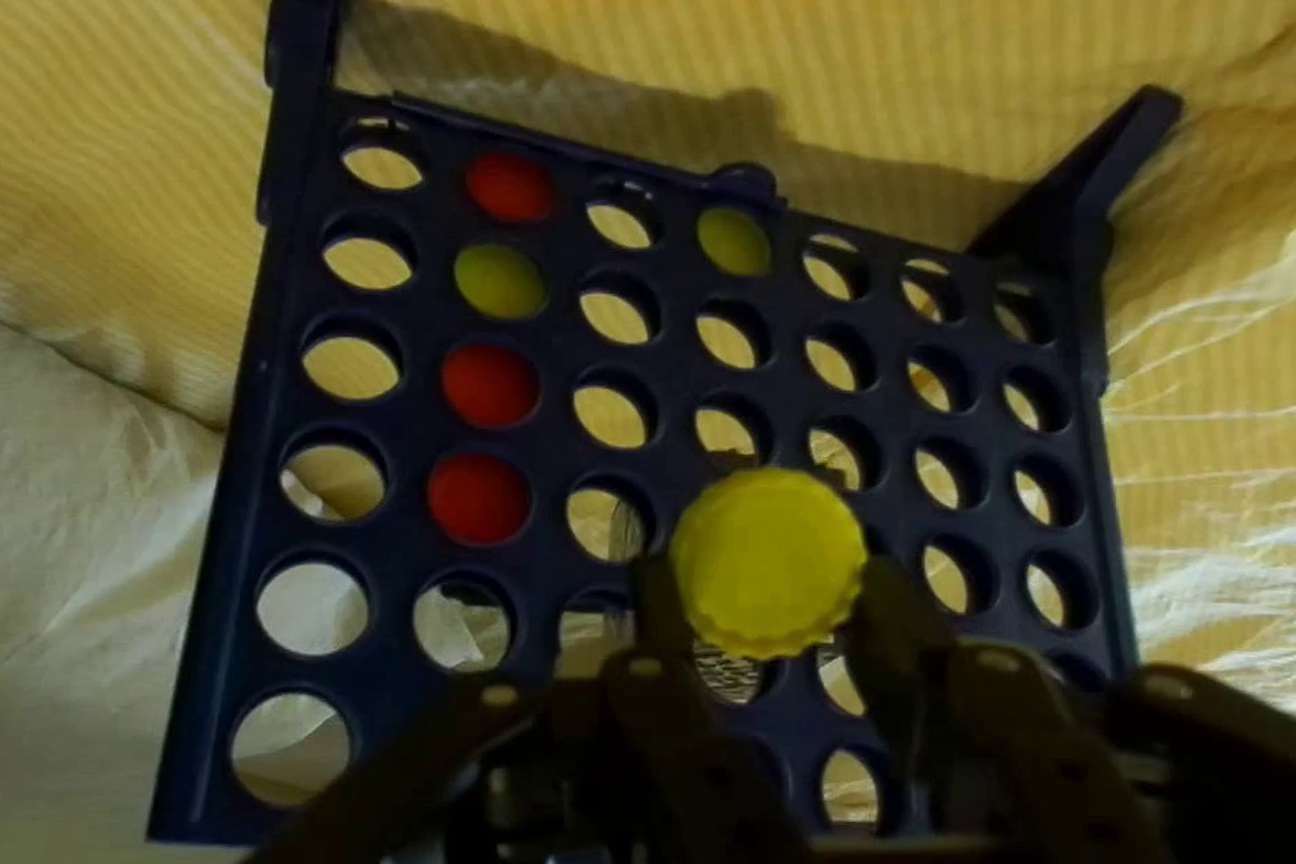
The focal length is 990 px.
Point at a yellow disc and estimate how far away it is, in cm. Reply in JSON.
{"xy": [769, 552], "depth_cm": 16.4}
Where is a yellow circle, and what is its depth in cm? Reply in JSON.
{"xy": [498, 279], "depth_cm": 26.2}
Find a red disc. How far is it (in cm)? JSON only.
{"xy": [480, 495], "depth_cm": 24.2}
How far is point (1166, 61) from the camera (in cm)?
29.2
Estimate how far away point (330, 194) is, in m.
0.253
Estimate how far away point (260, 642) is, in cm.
21.6
